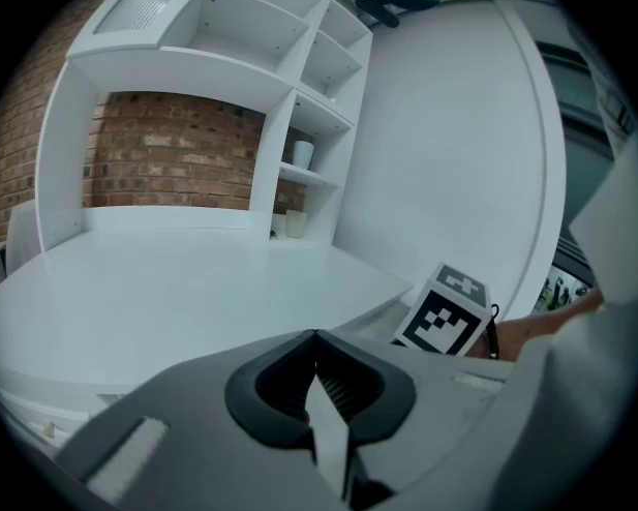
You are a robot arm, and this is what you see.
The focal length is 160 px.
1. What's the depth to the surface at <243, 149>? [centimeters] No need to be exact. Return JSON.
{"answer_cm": 58}
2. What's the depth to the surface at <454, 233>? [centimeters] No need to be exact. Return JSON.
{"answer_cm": 58}
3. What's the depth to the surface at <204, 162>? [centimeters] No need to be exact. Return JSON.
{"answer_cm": 50}
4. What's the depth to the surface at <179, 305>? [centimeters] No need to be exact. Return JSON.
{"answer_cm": 15}
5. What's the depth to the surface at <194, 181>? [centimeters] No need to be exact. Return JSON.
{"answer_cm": 51}
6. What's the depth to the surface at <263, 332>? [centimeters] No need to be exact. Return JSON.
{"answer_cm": 16}
